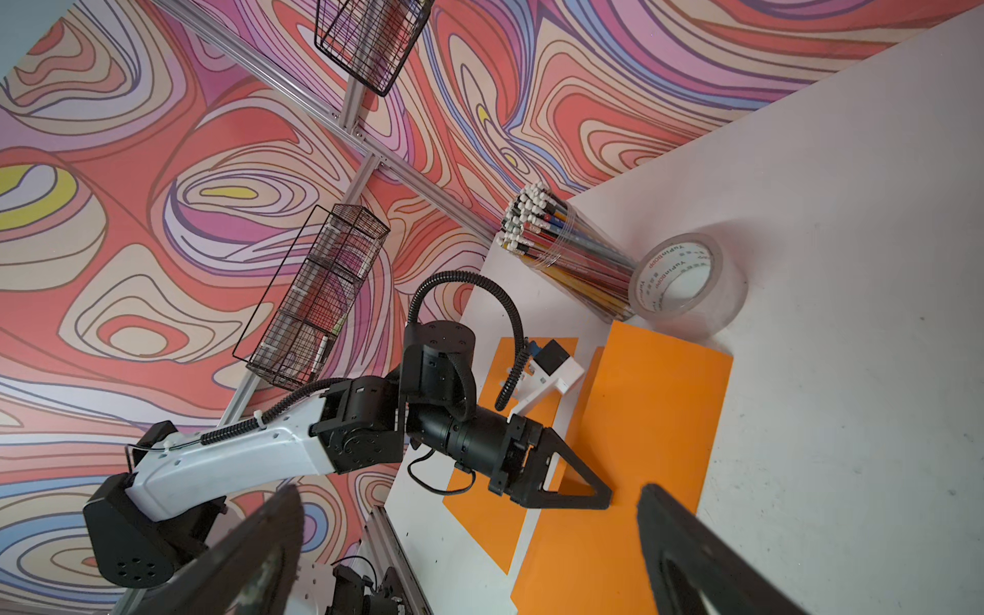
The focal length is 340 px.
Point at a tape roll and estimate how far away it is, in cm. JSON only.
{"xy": [692, 314], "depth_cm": 33.2}
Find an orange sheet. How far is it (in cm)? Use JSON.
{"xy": [643, 430], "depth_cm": 31.8}
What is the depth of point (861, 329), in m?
0.255
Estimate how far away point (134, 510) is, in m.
0.315
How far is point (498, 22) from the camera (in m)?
0.497
